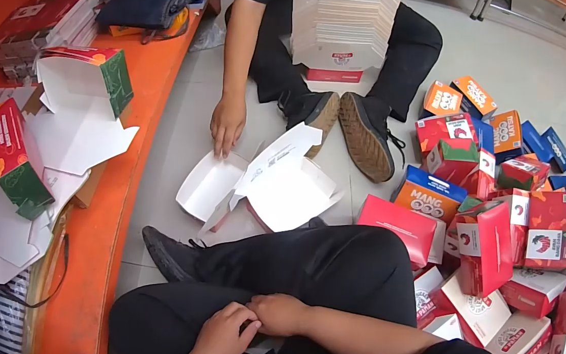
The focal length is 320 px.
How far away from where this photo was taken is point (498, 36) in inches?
57.13

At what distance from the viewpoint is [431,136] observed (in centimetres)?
80.6

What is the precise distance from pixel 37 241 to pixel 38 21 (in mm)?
667

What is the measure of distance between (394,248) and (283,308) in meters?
0.20

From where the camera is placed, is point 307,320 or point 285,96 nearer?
point 307,320

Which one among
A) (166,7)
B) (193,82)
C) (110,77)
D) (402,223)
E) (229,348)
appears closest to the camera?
(229,348)

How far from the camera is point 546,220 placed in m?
0.50

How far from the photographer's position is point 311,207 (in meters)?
0.74

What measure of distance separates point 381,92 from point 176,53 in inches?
23.59

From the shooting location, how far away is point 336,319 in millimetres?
437

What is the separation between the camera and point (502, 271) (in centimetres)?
49.9

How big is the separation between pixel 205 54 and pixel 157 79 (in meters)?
0.38

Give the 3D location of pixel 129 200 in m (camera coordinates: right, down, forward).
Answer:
(-0.299, 0.049, 0.561)

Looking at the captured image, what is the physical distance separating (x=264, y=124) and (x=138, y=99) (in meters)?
0.36

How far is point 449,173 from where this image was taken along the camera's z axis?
0.71m

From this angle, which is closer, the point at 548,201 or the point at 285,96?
the point at 548,201

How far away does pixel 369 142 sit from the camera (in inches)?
30.79

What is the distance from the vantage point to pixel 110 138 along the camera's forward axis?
48.5cm

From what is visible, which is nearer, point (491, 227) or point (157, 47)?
point (491, 227)

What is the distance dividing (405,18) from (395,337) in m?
0.96

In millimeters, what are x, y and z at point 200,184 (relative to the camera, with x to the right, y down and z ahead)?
(-200, 20, 748)

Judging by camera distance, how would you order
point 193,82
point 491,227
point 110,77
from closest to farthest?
point 110,77
point 491,227
point 193,82

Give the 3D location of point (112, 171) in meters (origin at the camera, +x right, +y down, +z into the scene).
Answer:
(-0.346, -0.007, 0.575)
